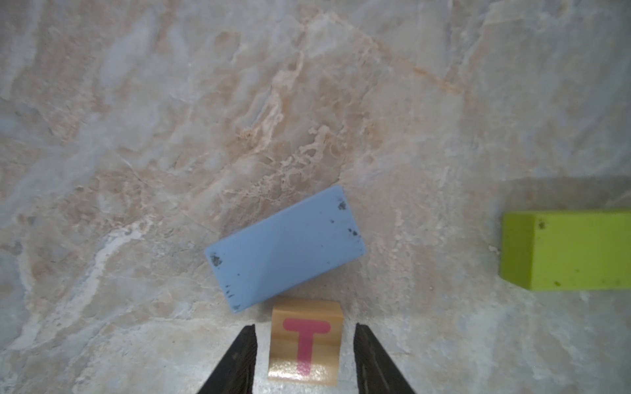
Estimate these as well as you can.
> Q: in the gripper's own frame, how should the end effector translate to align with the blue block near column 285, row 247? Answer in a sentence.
0.7 cm to the left and 3.5 cm up should do it.
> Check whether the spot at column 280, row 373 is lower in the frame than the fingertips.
Yes.
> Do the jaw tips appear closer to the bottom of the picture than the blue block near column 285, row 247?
Yes.
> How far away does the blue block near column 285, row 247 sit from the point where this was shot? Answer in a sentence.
Its depth is about 8.9 cm.
